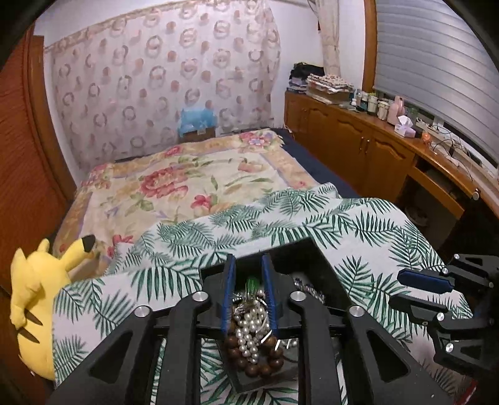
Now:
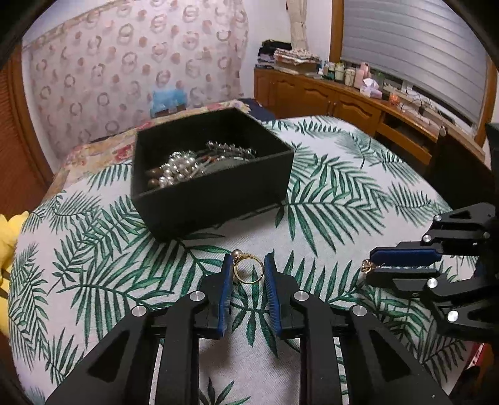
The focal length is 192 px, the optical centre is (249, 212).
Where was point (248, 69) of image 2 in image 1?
[279, 92]
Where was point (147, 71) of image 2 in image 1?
[175, 88]
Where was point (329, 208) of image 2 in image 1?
hidden
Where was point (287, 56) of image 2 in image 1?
[321, 83]
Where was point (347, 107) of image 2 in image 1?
[381, 146]
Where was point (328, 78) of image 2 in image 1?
[361, 110]
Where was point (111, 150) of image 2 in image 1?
[137, 175]
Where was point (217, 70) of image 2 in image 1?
[248, 92]
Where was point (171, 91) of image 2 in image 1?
[200, 111]
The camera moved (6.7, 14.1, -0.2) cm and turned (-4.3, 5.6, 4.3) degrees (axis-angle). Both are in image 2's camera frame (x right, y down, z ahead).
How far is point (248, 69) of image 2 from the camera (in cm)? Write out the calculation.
Same point in image 1: (279, 92)
Lens distortion: too large to triangulate
Depth by eye ~ 171.9 cm
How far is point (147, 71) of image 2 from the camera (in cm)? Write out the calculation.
Same point in image 1: (175, 88)
Lens distortion: too large to triangulate
Depth by eye ~ 127.0 cm
